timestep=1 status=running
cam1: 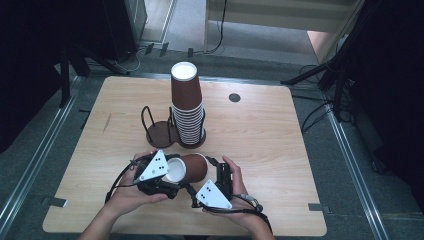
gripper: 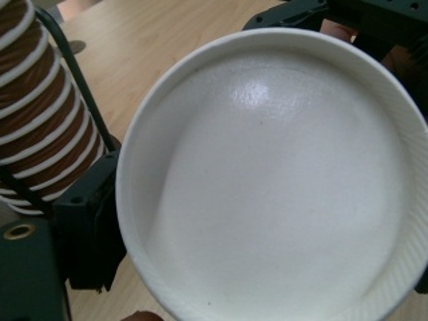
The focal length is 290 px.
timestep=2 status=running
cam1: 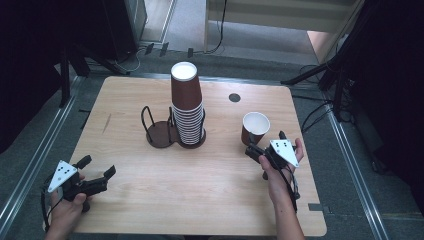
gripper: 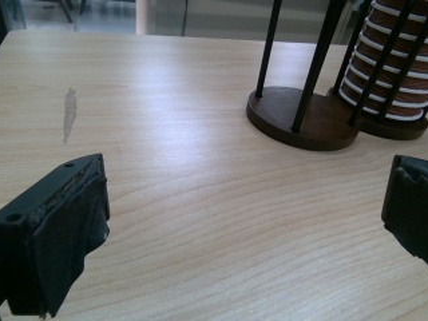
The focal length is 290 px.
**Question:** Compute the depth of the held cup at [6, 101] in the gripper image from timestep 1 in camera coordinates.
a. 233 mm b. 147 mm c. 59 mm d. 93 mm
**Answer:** b. 147 mm

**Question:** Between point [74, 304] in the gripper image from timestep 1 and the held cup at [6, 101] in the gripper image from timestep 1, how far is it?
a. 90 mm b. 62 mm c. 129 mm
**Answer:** c. 129 mm

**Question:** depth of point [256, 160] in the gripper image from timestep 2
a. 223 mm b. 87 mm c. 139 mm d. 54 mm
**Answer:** a. 223 mm

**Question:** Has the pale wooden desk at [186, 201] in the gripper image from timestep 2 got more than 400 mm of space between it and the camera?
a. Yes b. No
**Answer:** b. No

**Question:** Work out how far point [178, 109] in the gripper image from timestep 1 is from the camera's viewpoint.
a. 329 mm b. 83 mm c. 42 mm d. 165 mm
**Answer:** b. 83 mm

